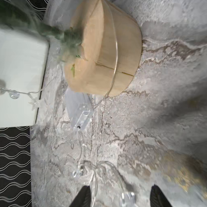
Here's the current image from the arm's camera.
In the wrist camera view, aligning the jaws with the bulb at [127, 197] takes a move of 5 mm right and 62 mm down.
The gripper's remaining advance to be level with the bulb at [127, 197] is 40 mm.
